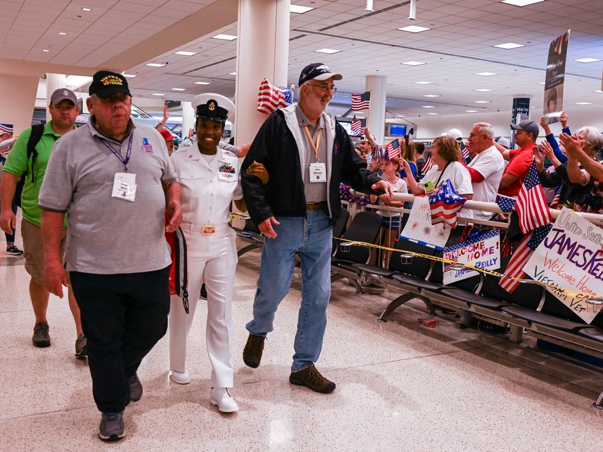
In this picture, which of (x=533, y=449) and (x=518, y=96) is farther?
(x=518, y=96)

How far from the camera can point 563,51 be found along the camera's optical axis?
691cm

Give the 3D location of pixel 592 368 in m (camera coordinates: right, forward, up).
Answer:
(1.86, 3.84, -0.91)

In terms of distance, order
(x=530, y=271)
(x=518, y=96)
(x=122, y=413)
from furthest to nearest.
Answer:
1. (x=518, y=96)
2. (x=530, y=271)
3. (x=122, y=413)

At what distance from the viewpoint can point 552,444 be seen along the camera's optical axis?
274cm

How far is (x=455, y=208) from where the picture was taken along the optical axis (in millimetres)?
4571

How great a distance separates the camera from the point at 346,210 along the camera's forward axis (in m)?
5.98

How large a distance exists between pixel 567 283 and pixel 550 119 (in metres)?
3.06

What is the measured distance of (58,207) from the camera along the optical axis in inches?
95.6

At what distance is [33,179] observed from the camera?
3.51m

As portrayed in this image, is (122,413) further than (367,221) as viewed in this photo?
No

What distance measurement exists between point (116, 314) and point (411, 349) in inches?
89.0

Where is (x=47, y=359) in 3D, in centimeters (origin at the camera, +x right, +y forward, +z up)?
(-153, 359, -81)

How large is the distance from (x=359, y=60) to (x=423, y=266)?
12.3 metres

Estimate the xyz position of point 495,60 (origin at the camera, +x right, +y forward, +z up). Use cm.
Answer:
(496, 1534, 423)

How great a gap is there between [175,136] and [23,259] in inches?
92.0

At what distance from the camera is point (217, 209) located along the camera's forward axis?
9.61ft

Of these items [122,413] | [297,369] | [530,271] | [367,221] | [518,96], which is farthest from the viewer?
[518,96]

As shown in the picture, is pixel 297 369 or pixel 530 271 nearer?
pixel 297 369

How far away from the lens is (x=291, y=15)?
37.3 ft

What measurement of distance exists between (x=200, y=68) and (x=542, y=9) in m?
11.2

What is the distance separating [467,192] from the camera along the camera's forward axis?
4819 millimetres

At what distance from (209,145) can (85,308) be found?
97 centimetres
